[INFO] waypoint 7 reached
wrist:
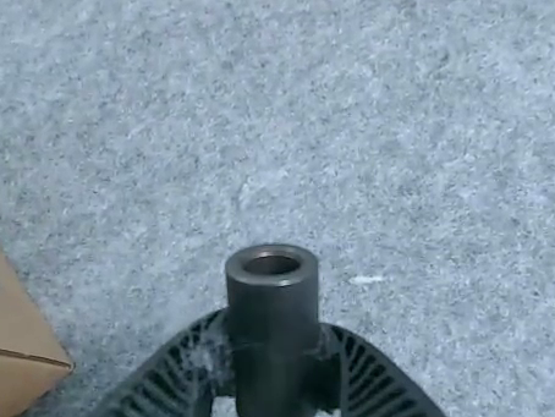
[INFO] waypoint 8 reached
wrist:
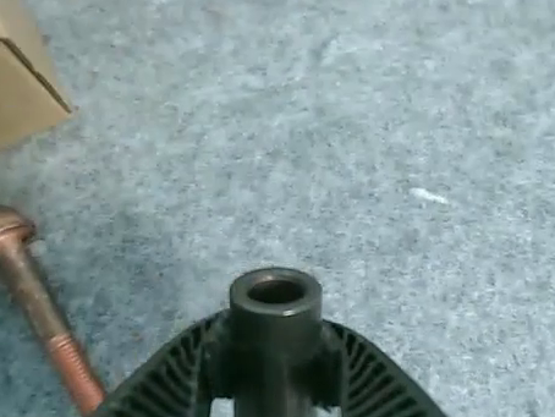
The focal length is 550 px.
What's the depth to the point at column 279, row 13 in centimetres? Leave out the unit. 21.2
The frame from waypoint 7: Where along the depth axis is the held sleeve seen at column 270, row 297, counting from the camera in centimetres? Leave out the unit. 10.5
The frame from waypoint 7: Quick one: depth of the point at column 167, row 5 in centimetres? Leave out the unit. 29.2
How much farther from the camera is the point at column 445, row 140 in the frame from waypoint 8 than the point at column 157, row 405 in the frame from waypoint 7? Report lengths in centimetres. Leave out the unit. 10.3
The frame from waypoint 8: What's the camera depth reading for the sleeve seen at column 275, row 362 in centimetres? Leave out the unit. 10.6
